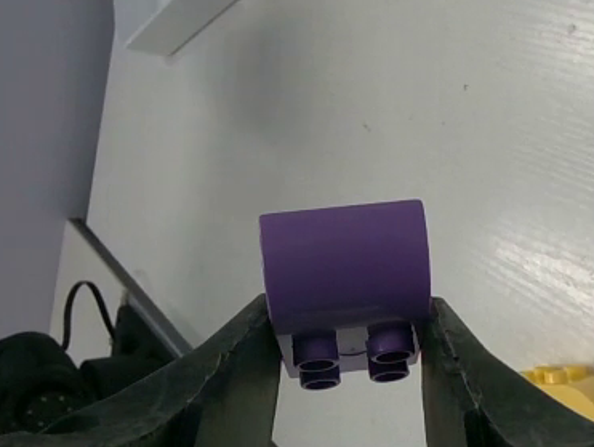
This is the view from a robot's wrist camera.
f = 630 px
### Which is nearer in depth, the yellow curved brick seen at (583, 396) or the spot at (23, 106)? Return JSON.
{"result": "yellow curved brick seen at (583, 396)"}

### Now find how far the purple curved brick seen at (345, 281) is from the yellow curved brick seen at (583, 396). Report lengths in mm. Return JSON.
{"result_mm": 166}

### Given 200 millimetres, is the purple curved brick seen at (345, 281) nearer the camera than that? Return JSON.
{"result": true}

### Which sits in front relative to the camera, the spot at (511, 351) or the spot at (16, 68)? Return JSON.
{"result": "spot at (511, 351)"}

